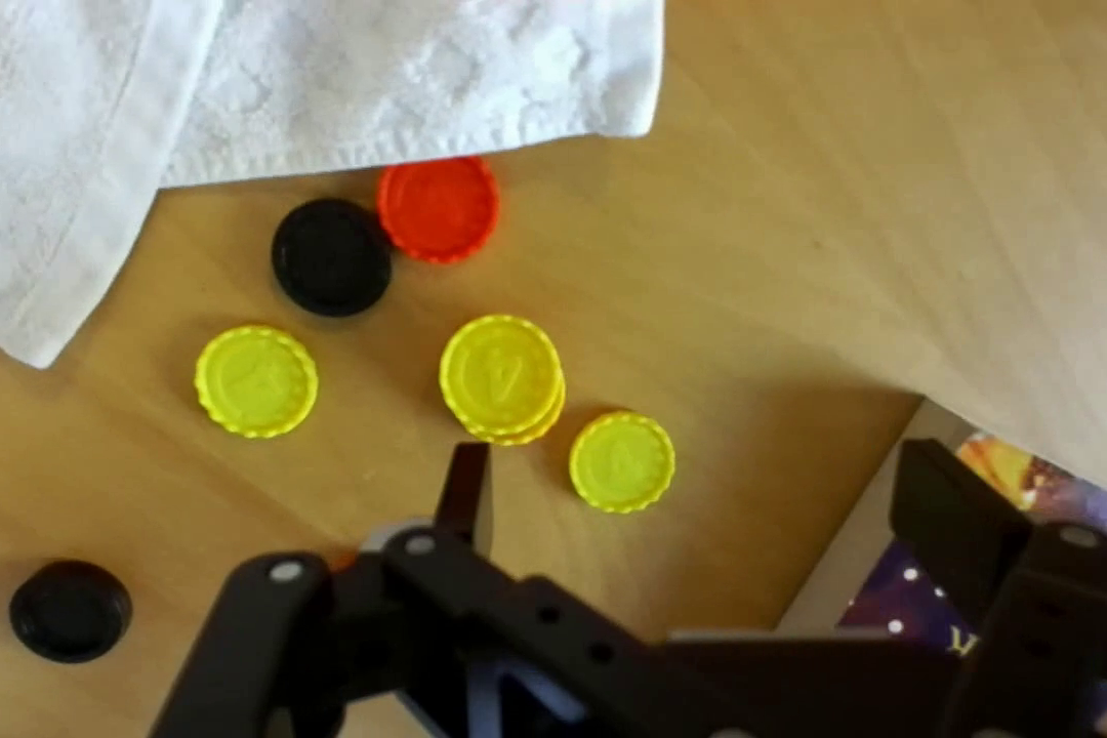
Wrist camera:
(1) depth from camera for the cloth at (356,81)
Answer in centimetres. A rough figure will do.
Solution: ~18 cm.
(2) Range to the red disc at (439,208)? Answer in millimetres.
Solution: ~199 mm.
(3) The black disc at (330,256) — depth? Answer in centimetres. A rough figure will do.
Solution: ~20 cm.
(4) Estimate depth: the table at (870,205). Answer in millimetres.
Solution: ~211 mm.
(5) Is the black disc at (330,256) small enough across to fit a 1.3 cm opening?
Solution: No.
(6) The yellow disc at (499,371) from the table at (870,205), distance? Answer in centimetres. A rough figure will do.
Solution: ~11 cm.
